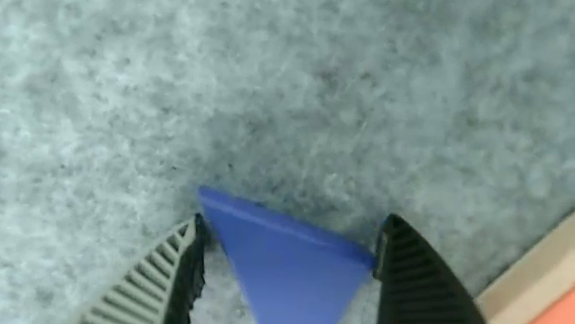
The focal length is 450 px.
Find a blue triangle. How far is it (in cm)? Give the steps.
Position in the image: (293, 283)
Endpoints: (243, 289), (346, 239)
Span in the image = sqrt((346 - 243)^2 + (289 - 239)^2) = 114 px
Real span ≈ 2.9 cm
Distance = focal length * real span / span in the image = 450 * 2.9 / 114 = 11.4 cm
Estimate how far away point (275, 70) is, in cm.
9.7
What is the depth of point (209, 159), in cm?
10.4
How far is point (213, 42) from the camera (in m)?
0.095
